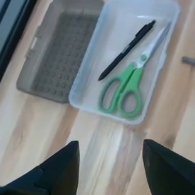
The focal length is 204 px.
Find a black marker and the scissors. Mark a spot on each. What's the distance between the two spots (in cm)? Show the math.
Black marker: pixel (125, 49), depth ≈ 36.1 cm
Scissors: pixel (124, 91), depth ≈ 34.2 cm
Difference in the image plane ≈ 7.6 cm
Depth difference = 36.1 - 34.2 = 1.9 cm
Straight-line distance = √(difference in the image plane² + depth difference²) = √(7.6² + 1.9²) = 7.8 cm
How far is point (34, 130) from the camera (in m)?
0.406
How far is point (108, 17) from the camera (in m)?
0.383
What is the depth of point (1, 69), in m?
0.473
